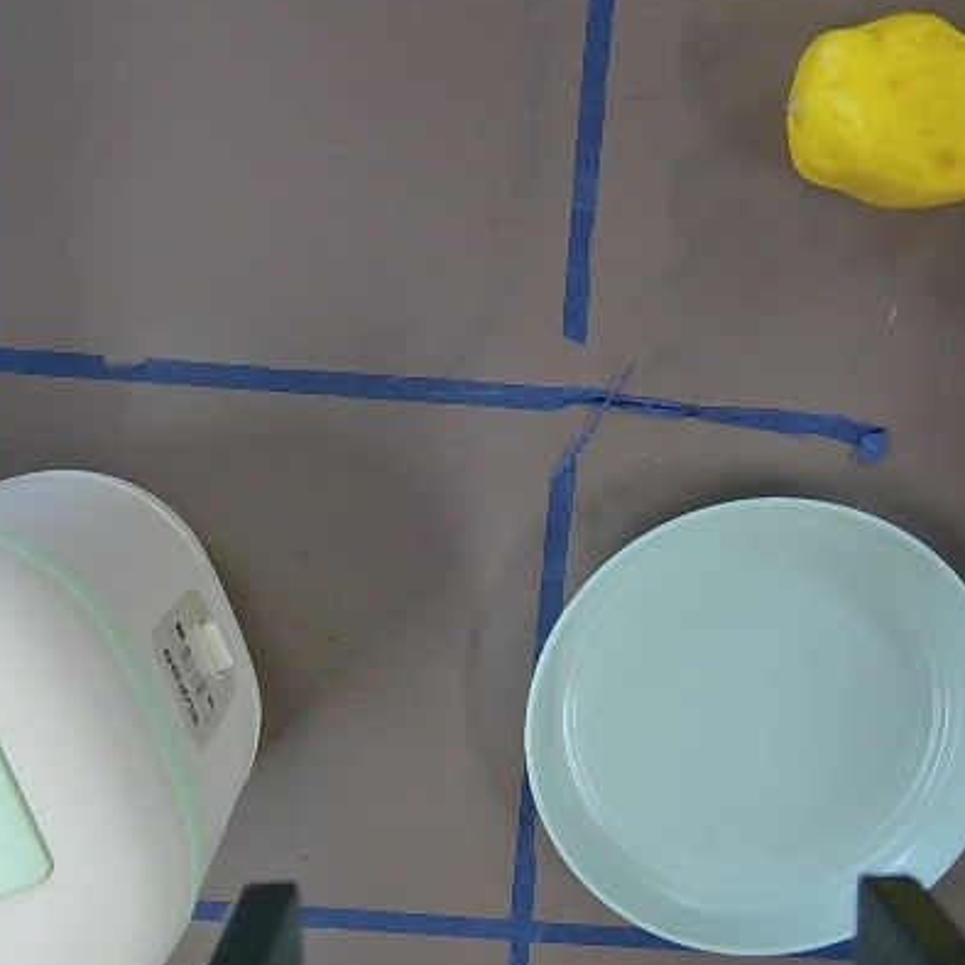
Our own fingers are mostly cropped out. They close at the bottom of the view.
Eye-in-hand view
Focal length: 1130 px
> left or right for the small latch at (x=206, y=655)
left
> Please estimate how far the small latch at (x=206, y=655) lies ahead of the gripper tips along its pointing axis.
9.2in
